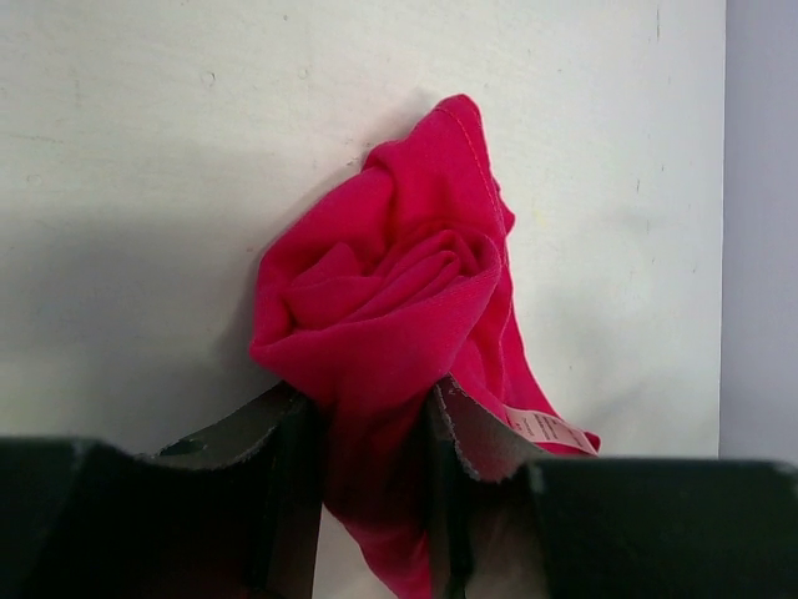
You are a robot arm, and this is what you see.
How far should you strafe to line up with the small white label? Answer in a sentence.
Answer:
Measured left/right from the fingertips, the small white label sits 6.7 cm right.
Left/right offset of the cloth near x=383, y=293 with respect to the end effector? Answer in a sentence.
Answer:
The left-right offset of the cloth with respect to the end effector is 0.2 cm right.
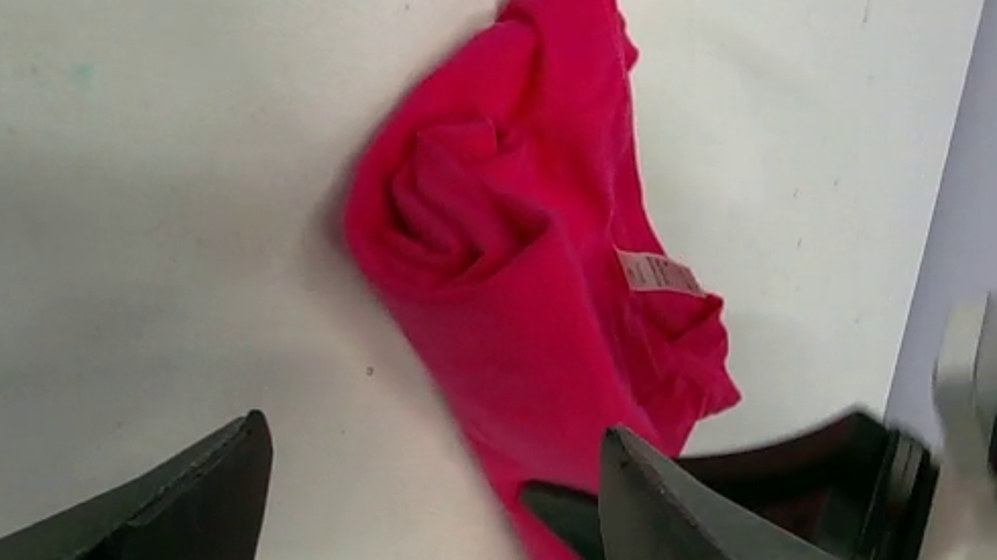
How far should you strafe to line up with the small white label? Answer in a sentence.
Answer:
Measured left/right from the fingertips, the small white label sits 8.9 cm right.
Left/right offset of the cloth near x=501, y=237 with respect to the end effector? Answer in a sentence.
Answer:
The left-right offset of the cloth with respect to the end effector is 1.6 cm right.
